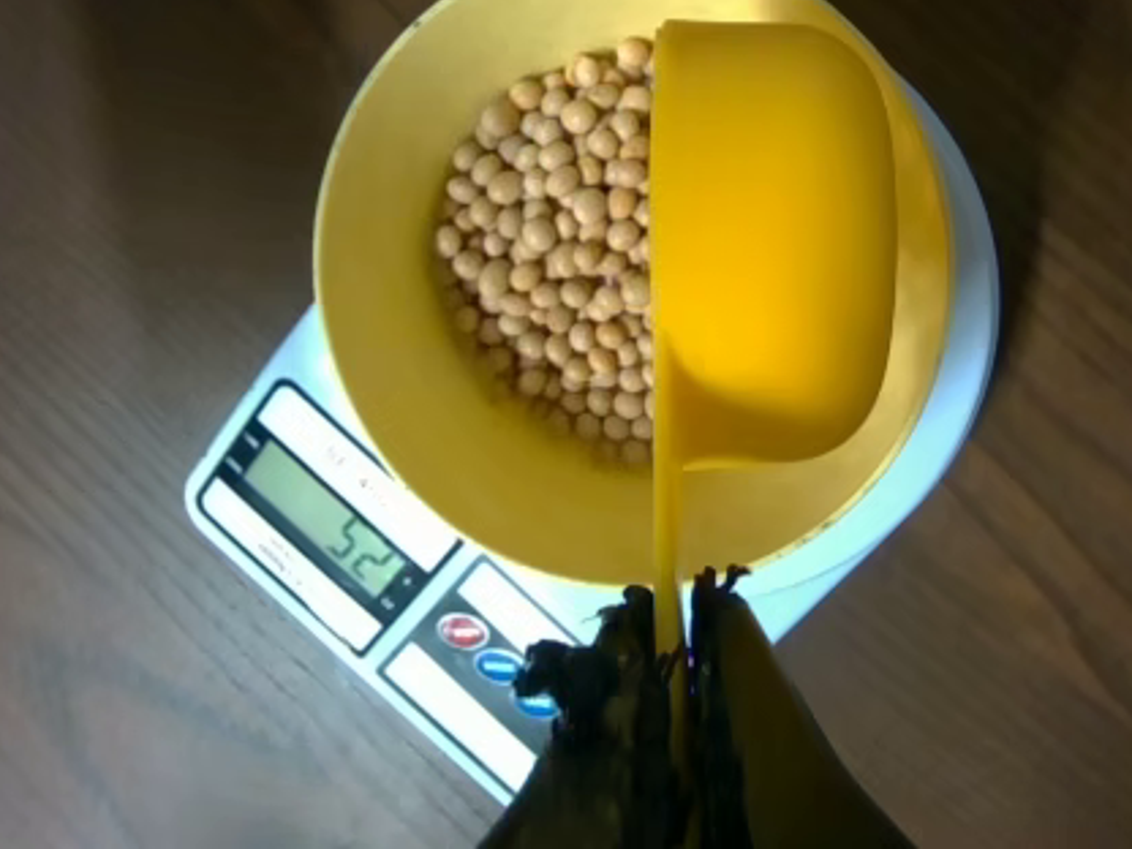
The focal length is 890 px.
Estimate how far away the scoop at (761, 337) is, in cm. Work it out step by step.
Real span ≈ 2.8 cm
Opposite edges: (654, 337), (888, 337)
Span in the image = 888 − 654 = 234 px
Depth = focal length × real span ÷ span in the image = 890 × 2.8 ÷ 234 = 10.6 cm
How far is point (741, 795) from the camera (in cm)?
6.0
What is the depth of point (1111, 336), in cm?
22.9
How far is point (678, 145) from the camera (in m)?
0.101
